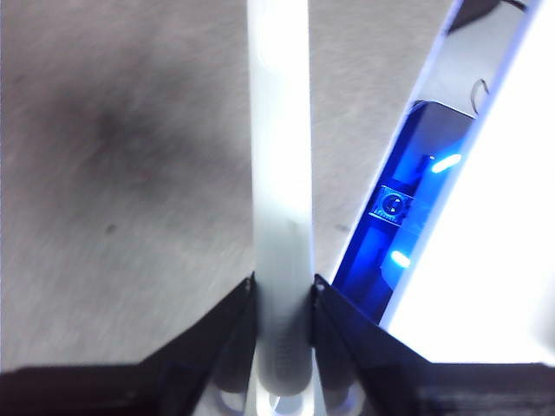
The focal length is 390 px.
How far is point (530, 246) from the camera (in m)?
0.269
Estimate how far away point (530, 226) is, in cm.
26.9
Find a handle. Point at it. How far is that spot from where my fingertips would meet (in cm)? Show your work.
Where the fingertips would meet: at (287, 303), depth ≈ 12.3 cm
Handle: at (280, 174), depth ≈ 11.3 cm
Ahead = object depth − fingertip depth = 11.3 − 12.3 = -1.0 cm
Right of the fingertips ≈ -0.2 cm
Down from the fingertips ≈ -3.9 cm
Straight-line distance = √(ahead² + right² + down²) = √((-1.0)² + (-0.2)² + (-3.9)²) = 4.0 cm
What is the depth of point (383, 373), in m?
0.066
